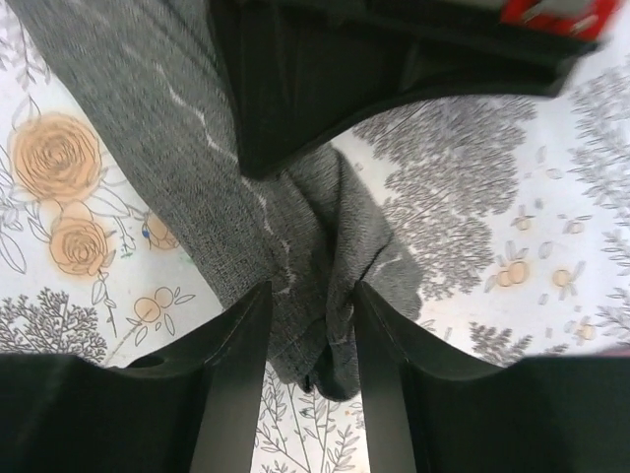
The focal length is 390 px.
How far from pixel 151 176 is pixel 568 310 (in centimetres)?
21.8

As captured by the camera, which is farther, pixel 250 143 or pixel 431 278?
pixel 431 278

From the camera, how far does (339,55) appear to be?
113 millimetres

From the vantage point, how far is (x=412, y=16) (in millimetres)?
87

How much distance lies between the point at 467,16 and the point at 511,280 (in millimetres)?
149

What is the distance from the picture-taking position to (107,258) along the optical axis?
180mm

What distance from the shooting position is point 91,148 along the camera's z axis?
0.175 metres

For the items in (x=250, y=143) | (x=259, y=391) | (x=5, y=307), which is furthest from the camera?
(x=5, y=307)

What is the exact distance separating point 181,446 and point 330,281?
114 mm

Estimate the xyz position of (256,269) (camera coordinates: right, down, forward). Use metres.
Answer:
(-0.026, 0.013, 0.171)

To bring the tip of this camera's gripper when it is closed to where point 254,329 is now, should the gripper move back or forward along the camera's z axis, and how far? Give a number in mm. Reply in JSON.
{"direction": "back", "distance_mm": 43}

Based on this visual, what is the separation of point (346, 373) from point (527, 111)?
0.502 ft

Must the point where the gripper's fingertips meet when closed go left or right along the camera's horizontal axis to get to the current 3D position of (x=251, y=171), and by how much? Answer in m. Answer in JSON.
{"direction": "left", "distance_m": 0.025}

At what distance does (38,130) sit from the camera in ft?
0.567

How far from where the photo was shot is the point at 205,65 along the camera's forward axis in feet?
0.541

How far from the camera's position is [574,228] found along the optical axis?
7.73 inches

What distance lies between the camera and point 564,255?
0.197m

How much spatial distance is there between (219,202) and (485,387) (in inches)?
5.69

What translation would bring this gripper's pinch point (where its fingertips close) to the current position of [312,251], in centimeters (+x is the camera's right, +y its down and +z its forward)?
(0.0, -1.4, 2.4)

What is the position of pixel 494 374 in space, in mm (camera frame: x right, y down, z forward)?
(18, 14, 40)

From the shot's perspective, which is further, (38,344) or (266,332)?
(38,344)

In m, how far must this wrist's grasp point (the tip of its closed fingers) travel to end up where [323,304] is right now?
0.028

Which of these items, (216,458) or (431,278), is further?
(431,278)

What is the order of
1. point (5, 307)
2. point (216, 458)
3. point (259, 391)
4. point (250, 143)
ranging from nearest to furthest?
1. point (216, 458)
2. point (259, 391)
3. point (250, 143)
4. point (5, 307)

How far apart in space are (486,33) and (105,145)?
0.530 ft

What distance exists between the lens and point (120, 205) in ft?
0.586

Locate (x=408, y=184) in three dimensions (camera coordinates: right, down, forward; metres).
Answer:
(0.045, -0.027, 0.188)
